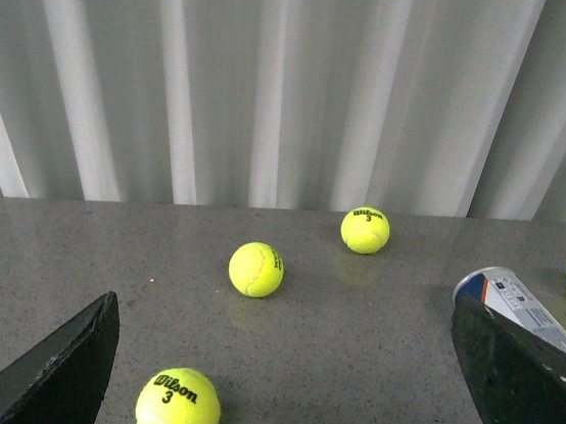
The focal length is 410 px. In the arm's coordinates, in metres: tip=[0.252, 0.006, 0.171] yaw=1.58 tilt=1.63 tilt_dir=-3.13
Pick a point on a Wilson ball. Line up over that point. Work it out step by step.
Wilson ball: at (178, 412)
Spot straight below the gripper: below the picture
Offset right in the picture ≈ -0.053 m
Offset up in the picture ≈ 0.129 m
Picture right, in the arm's axes = (cos(yaw), sin(yaw)) = (cos(1.58), sin(1.58)) = (-0.009, 1.000)
Picture up, in the arm's axes = (-sin(yaw), cos(yaw)) = (-1.000, -0.009)
Move = offset right × picture right + offset up × picture up = -0.053 × (-0.009, 1.000) + 0.129 × (-1.000, -0.009) = (-0.129, -0.054) m
New position = tip + move = (0.252, 0.006) + (-0.129, -0.054) = (0.123, -0.048) m
Length of the move = √((-0.129)² + (-0.054)²) = 0.140 m
Lined up before the move (within 0.02 m)? 0.140 ≥ 0.02, so no
